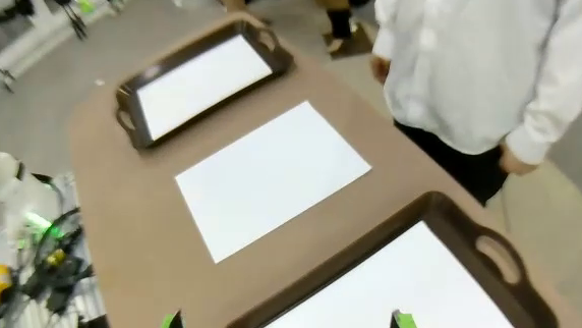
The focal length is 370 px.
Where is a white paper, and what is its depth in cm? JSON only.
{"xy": [280, 169], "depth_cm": 62.9}
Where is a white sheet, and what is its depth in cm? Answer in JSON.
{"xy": [230, 66], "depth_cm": 80.8}
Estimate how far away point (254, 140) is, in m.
0.676
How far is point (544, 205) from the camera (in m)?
1.383
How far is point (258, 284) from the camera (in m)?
0.529
